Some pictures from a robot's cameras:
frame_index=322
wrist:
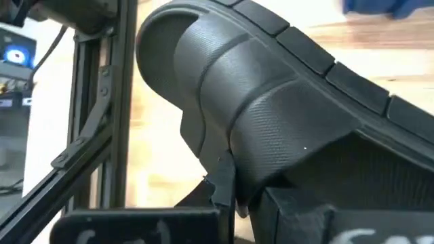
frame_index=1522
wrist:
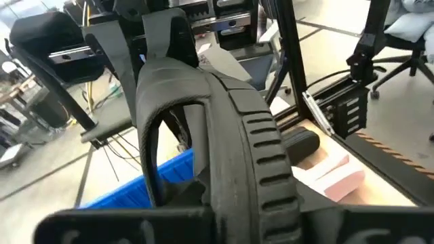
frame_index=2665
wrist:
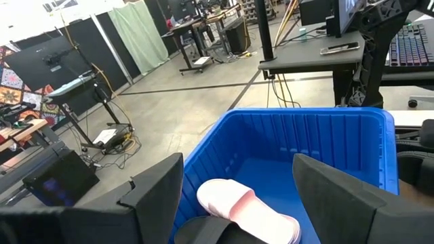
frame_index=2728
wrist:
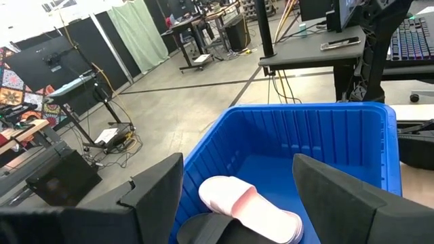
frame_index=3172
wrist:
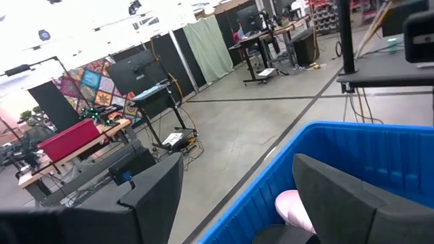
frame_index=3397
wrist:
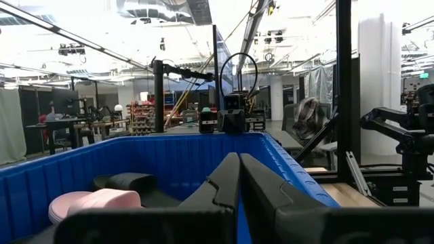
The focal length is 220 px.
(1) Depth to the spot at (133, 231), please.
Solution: 3.6cm.
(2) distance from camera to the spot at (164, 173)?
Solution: 63.1cm.
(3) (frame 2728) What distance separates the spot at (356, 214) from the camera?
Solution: 6.4cm.
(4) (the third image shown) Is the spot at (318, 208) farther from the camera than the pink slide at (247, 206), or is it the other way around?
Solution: The pink slide at (247, 206).
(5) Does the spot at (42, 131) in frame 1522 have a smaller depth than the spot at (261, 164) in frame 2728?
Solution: No.
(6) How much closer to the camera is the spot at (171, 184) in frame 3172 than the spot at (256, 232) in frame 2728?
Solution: 39.3cm.
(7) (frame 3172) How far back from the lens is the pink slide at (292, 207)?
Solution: 54.2cm.
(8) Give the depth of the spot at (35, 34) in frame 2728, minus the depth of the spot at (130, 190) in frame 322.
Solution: 363.7cm.
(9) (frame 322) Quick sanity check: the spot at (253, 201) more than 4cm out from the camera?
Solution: Yes.
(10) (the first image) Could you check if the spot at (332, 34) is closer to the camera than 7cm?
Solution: No.
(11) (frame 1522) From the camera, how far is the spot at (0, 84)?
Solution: 356.8cm.
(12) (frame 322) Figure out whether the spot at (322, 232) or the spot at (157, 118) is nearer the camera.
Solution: The spot at (322, 232).
